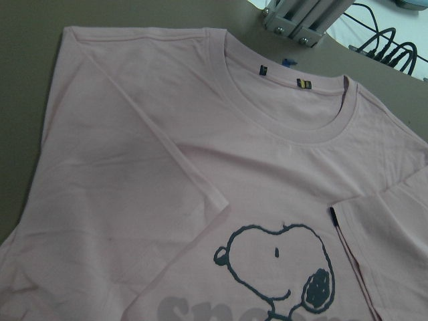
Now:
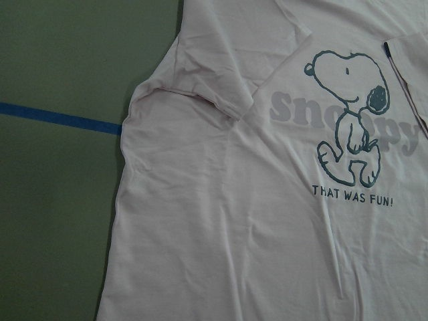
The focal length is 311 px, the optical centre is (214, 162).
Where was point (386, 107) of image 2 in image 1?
[330, 300]
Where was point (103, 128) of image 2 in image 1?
out of view
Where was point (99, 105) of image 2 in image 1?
out of view
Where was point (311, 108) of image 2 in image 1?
[218, 317]
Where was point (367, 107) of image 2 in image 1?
[302, 304]
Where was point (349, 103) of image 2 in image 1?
[276, 303]
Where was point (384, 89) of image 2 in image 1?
[327, 273]
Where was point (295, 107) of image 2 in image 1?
[194, 318]
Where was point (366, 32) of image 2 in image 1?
[307, 193]
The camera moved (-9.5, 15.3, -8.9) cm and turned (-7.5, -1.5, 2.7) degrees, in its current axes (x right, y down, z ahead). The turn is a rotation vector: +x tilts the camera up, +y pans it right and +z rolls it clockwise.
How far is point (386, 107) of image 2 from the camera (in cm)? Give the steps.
Same point in image 1: (330, 300)
Lens distortion: small
Corrected for the turn = (330, 300) rotated by (7.5, 1.5, -2.7) degrees = (339, 249)
Disparity in y = 249 - 107 = 142 px
Pixels from centre = 249 - 162 = 87 px
Depth = (focal length × move down - pixels from centre × move ahead) / disparity = (311 × 15.3 - 87 × (-8.9)) / 142 = (4758.3 - (-774.3)) / 142 = 5532.6 / 142 = 39.0 cm
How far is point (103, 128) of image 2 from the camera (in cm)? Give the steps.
Same point in image 1: out of view, so can't triangulate
Estimated depth ≈ 28.3 cm
